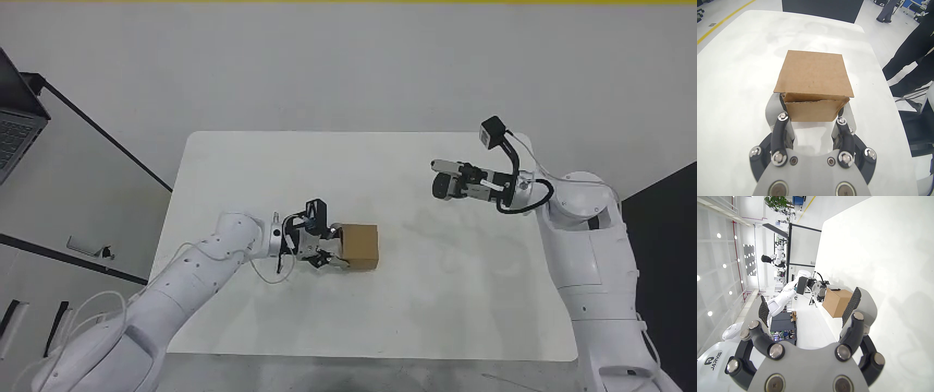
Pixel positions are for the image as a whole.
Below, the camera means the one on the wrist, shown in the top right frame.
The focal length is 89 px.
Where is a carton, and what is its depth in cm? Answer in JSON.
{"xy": [812, 77], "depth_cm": 10.0}
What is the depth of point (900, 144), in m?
0.174
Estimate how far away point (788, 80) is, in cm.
9.6
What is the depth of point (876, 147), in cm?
16.9
